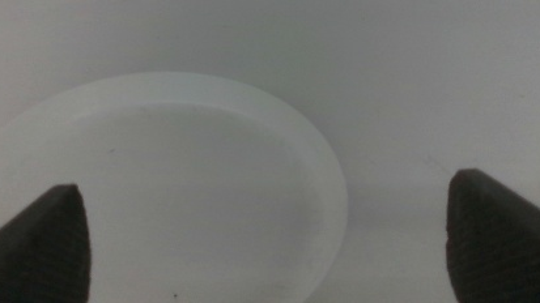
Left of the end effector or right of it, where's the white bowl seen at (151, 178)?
left
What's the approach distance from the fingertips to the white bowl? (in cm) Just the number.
18.4
